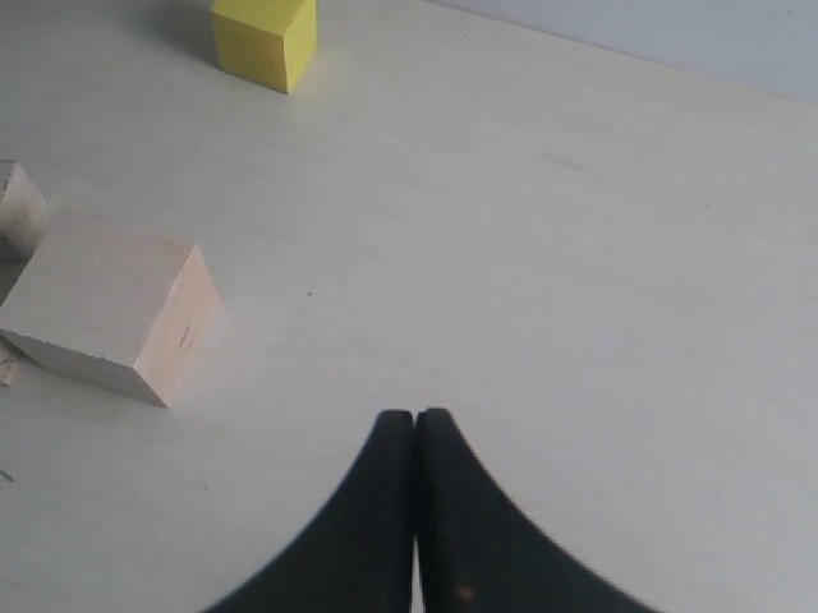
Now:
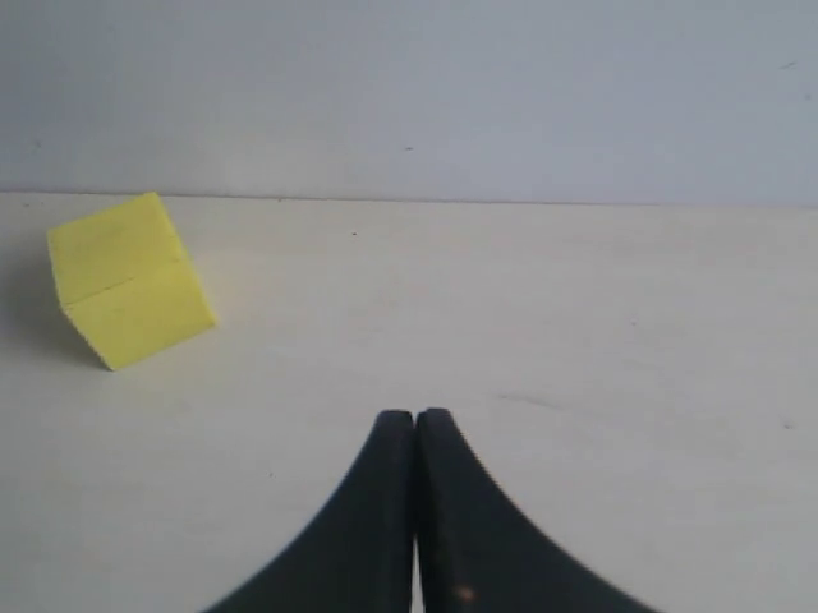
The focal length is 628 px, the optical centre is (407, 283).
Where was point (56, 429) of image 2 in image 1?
[265, 114]
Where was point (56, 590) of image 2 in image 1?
[275, 199]
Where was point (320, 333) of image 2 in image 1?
[437, 98]
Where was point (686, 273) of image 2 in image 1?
[676, 118]
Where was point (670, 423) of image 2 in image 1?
[641, 195]
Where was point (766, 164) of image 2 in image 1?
[746, 59]
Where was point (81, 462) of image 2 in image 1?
[283, 136]
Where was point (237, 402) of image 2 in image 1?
[382, 126]
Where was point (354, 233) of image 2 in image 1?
[465, 39]
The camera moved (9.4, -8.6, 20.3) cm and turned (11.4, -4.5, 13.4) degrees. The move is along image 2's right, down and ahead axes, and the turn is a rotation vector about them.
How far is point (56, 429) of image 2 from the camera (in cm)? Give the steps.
In image 1: (265, 114)
Lens distortion: small
Corrected for the turn = (265, 114) rotated by (-11.4, 4.5, -13.4) degrees = (300, 273)
Disparity in x = 300 - 56 = 244 px
Pixels from centre = 300 - 407 = -107 px
Depth = (focal length * move right - pixels from centre * move ahead) / disparity = (628 * 9.4 - (-107) * 20.3) / 244 = (5903.2 - (-2172.1)) / 244 = 8075.3 / 244 = 33.1 cm
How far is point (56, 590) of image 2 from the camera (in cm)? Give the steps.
In image 1: (275, 199)
Lens distortion: small
Corrected for the turn = (275, 199) rotated by (-11.4, 4.5, -13.4) degrees = (325, 350)
Disparity in x = 325 - 56 = 269 px
Pixels from centre = 325 - 407 = -82 px
Depth = (focal length * move right - pixels from centre * move ahead) / disparity = (628 * 9.4 - (-82) * 20.3) / 269 = (5903.2 - (-1664.6)) / 269 = 7567.8 / 269 = 28.1 cm
